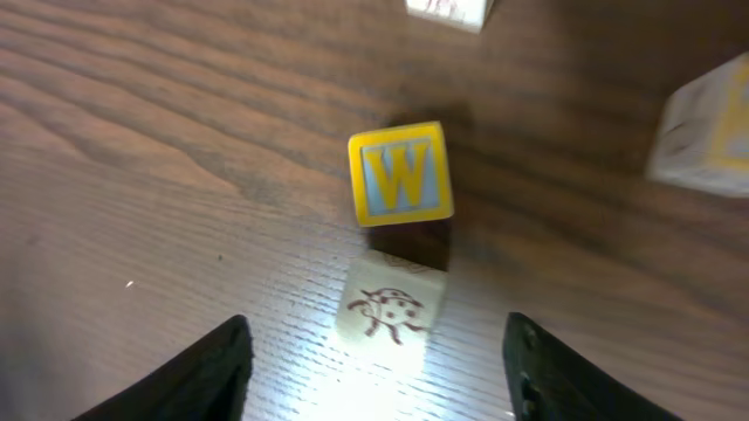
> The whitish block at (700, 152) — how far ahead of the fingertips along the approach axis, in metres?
0.032 metres
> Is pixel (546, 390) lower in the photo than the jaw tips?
Yes
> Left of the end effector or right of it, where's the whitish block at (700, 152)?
Right
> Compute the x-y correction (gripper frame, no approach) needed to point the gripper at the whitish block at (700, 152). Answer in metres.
0.093 metres to the right, 0.041 metres up
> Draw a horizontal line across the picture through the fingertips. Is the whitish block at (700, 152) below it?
No
